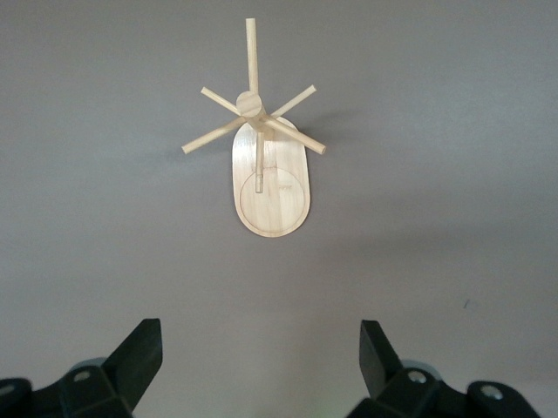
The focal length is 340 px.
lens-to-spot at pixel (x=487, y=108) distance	59.9 cm
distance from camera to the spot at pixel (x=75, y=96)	60.6 cm
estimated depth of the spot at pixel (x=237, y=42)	59.2 cm
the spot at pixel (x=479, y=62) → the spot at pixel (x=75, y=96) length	72.3 cm
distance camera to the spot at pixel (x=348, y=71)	59.5 cm
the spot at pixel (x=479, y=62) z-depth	58.9 cm
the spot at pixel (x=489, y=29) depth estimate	58.2 cm
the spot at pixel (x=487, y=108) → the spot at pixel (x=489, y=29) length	13.4 cm
